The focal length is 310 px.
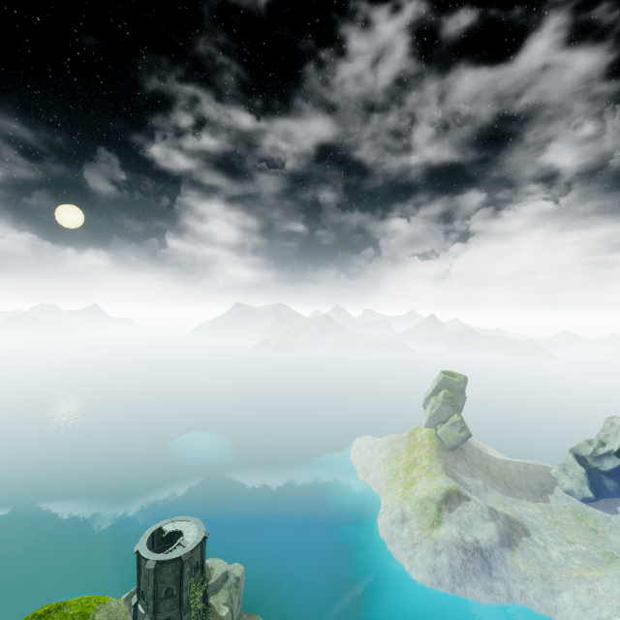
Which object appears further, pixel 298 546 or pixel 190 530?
pixel 298 546

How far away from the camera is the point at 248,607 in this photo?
51.4 meters

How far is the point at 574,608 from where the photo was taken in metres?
41.2

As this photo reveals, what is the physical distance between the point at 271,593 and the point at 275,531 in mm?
14349

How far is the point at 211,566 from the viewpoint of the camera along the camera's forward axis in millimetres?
42594

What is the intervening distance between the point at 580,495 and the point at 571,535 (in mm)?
9623

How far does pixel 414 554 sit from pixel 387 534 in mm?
6217

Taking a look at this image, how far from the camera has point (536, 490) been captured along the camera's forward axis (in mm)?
65812

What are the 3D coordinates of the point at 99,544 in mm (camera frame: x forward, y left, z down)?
(66812, 45412, 50631)

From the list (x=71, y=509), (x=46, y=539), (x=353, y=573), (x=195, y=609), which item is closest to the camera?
(x=195, y=609)

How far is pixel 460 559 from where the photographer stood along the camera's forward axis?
156 ft

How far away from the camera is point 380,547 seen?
180 ft

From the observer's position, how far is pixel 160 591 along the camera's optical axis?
105ft

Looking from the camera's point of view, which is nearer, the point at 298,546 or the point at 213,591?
the point at 213,591

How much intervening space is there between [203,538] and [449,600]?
3691cm

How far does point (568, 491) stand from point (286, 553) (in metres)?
57.9

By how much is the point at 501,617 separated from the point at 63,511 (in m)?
94.4

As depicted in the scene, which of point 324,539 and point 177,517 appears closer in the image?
point 177,517

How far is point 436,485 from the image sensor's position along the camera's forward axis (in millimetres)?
59781

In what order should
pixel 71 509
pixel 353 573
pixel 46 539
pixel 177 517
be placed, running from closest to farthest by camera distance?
pixel 177 517, pixel 353 573, pixel 46 539, pixel 71 509

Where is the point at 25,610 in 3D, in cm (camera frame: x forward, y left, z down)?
(4634, 4251, 4497)

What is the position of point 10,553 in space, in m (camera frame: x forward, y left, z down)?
(62.50, 60.45, 49.12)

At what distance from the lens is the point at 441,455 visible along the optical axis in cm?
6931
